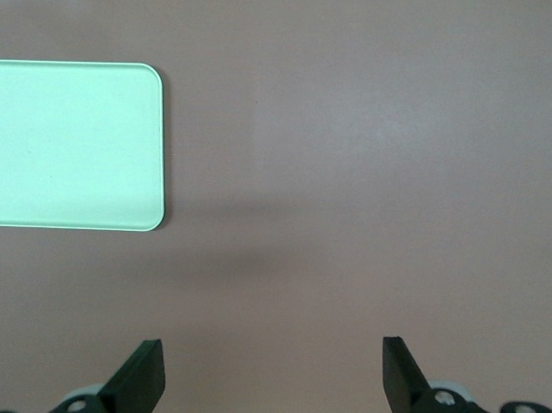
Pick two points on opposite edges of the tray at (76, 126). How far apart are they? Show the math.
Actual size ~ 26.7 cm
Edges: (75, 63), (75, 228)
Apparent size = 228 - 63 = 165 px
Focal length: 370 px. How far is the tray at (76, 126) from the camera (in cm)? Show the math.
Depth = focal length * actual size / apparent size = 370 * 26.7 / 165 = 59.9 cm
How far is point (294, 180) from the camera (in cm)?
60.1
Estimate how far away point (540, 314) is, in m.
0.62
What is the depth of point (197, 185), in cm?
60.7
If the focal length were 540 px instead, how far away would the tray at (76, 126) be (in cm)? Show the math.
Depth = focal length * actual size / apparent size = 540 * 26.7 / 165 = 87.4 cm
